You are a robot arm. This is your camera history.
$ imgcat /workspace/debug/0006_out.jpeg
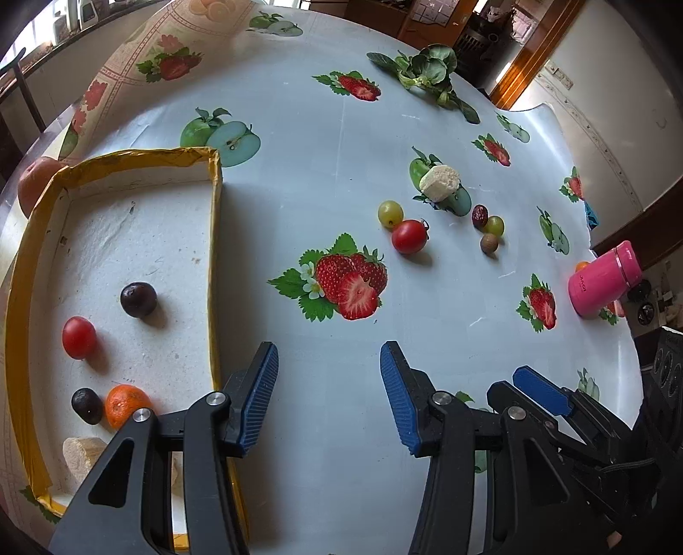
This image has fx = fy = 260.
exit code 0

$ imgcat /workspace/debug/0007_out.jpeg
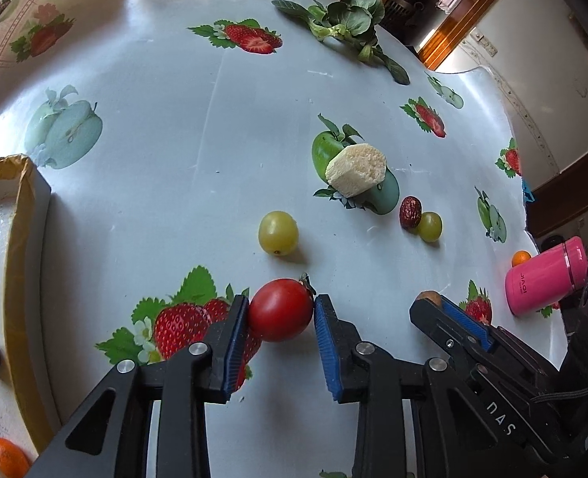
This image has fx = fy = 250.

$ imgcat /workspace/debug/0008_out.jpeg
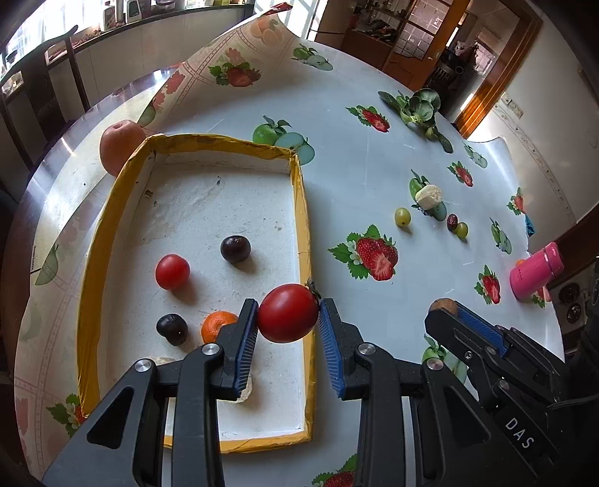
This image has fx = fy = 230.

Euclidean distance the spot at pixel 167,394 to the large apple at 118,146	0.269 m
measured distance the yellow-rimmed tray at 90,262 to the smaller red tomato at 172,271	0.077 m
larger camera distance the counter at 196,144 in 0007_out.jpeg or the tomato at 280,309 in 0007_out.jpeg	the counter
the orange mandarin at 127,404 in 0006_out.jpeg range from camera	0.110 m
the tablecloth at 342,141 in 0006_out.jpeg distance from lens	0.253 m
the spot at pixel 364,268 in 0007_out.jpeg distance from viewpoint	0.171 m
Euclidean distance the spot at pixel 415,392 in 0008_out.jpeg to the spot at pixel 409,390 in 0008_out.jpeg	0.003 m
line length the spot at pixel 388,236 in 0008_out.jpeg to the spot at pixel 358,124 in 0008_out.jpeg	0.203 m
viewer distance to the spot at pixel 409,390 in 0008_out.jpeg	0.063 m
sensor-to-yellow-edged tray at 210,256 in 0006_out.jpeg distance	0.146 m
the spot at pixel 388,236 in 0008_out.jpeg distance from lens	0.279 m
